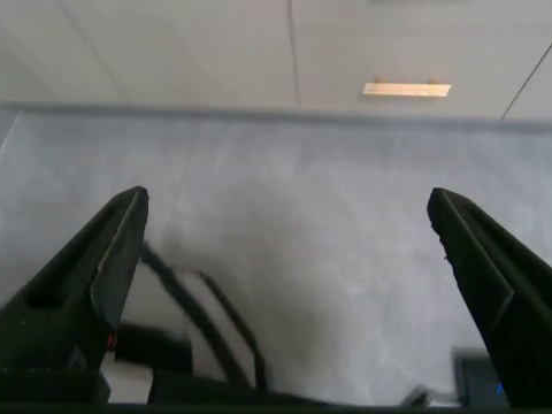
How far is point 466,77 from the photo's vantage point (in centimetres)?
72.8

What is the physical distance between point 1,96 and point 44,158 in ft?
0.581

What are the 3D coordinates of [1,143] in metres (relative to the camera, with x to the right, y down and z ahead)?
(-0.750, -0.174, 0.998)

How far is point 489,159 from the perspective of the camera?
2.747 feet

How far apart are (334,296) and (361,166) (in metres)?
0.297

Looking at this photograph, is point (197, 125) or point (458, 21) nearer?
point (458, 21)

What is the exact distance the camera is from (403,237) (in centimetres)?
80.8

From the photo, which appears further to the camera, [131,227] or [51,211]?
[51,211]

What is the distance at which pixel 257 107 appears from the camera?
0.879m

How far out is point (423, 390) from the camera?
71.5cm

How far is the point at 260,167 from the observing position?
897 millimetres

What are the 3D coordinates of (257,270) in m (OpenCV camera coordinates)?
(-0.042, 0.139, 0.818)

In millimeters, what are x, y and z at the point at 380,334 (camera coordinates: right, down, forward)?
(205, 252, 753)

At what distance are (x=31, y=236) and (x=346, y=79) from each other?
84.2 cm

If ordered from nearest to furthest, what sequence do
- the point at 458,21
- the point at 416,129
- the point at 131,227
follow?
the point at 131,227 → the point at 458,21 → the point at 416,129

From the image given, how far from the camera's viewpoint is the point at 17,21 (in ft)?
2.291

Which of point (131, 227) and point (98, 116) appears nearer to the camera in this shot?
point (131, 227)

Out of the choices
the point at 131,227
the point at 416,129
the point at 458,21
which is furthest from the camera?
the point at 416,129

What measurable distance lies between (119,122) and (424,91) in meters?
0.756

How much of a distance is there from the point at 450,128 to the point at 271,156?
16.27 inches

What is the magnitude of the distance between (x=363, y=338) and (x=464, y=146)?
1.561 ft

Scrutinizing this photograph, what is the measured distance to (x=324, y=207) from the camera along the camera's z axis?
84.5 cm

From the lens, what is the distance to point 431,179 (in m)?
0.833
